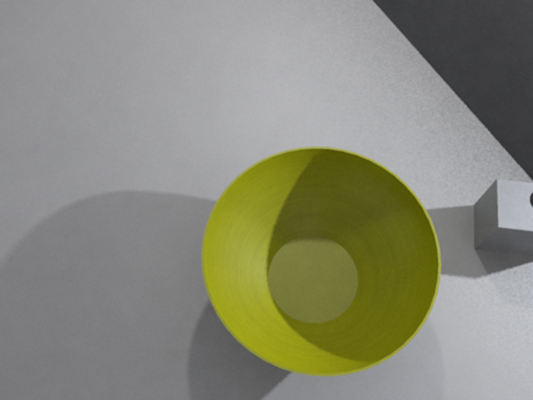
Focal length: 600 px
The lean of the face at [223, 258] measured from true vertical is 32°.
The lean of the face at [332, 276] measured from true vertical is 90°.
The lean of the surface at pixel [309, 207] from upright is 41°.
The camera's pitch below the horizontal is 67°.
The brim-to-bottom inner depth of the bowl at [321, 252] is 8.2 centimetres.
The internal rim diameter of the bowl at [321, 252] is 19.9 centimetres.
